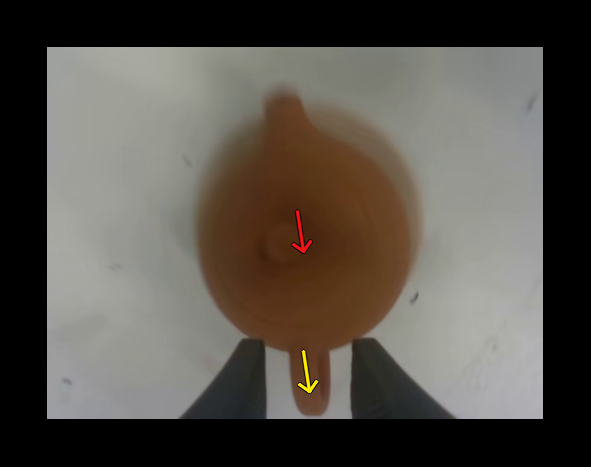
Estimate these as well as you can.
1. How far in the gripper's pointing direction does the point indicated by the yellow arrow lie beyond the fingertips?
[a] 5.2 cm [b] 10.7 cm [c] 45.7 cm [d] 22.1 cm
b
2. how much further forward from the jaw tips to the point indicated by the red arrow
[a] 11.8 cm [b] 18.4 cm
a
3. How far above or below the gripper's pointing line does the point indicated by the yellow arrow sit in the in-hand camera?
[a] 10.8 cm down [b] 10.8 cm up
a
